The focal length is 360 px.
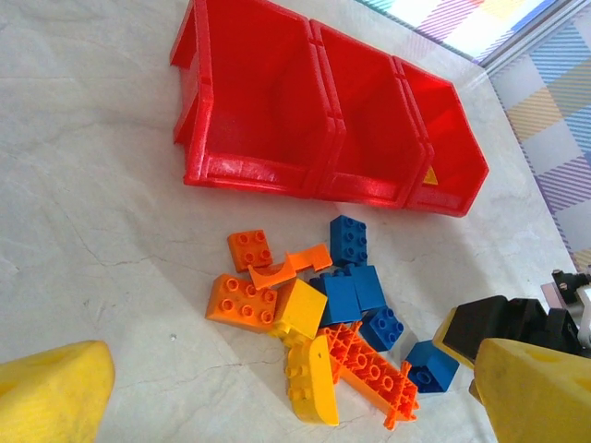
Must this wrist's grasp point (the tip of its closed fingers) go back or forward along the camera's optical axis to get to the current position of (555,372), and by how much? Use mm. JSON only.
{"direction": "back", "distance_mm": 22}

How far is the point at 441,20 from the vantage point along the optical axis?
732mm

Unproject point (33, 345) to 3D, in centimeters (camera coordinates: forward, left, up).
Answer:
(21.1, 15.1, -7.2)

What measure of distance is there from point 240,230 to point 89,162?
0.422ft

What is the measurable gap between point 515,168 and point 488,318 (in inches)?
21.35

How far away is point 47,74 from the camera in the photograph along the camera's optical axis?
0.920 feet

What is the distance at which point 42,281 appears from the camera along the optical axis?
226 mm

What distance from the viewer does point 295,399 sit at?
0.272 metres

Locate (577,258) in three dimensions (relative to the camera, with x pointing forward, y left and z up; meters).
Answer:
(0.707, -0.567, -0.071)

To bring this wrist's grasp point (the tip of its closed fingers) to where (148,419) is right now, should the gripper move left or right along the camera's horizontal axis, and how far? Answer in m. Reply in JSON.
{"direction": "left", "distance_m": 0.090}

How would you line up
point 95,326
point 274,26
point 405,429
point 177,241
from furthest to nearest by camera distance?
point 274,26 > point 405,429 > point 177,241 > point 95,326

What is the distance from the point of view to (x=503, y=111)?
78.5cm

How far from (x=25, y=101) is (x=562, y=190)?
891 millimetres

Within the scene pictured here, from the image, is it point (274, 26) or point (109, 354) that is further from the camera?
point (274, 26)

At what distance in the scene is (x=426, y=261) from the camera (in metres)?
0.436

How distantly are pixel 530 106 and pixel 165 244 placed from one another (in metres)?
0.864

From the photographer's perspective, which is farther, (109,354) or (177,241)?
(177,241)

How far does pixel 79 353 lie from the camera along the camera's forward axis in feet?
0.265

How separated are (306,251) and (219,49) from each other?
223 millimetres

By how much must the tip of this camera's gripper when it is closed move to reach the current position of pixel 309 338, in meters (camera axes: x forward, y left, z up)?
(0.182, -0.014, -0.052)

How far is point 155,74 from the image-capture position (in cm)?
33.5

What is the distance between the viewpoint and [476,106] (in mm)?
719

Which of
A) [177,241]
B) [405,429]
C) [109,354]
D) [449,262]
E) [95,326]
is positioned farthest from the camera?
[449,262]

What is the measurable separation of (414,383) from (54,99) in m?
0.396

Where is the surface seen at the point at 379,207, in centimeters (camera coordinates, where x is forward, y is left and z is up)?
(42.9, -10.5, 1.8)

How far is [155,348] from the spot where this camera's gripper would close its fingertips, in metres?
0.185
